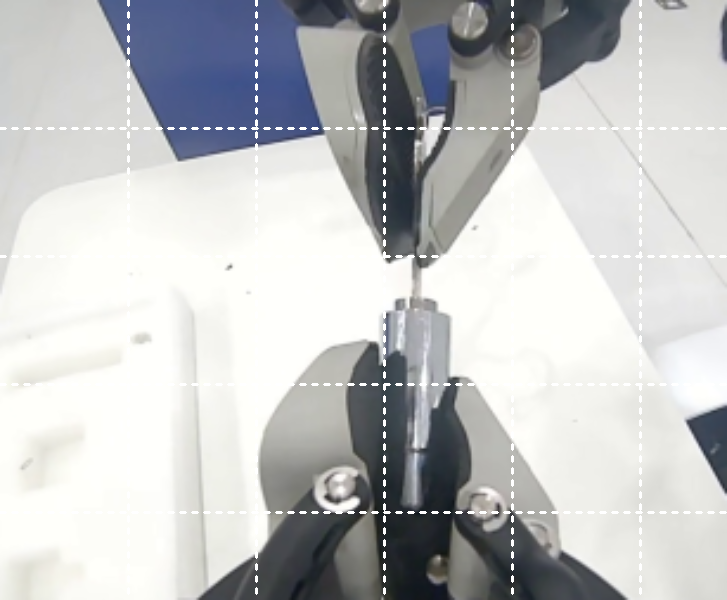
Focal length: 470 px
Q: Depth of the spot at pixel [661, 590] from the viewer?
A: I'd estimate 0.26 meters.
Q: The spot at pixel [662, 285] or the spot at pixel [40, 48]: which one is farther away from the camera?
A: The spot at pixel [40, 48] is further.
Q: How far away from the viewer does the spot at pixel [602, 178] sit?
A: About 1.46 meters.
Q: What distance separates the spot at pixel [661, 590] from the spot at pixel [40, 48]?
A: I get 2.91 meters.
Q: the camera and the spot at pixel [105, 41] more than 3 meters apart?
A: no
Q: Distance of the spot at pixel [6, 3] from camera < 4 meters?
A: yes
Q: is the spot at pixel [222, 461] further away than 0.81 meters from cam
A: no
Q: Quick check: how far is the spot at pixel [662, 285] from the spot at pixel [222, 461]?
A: It comes to 1.24 meters.
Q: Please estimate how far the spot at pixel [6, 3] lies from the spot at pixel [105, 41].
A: Straight line: 0.94 meters.
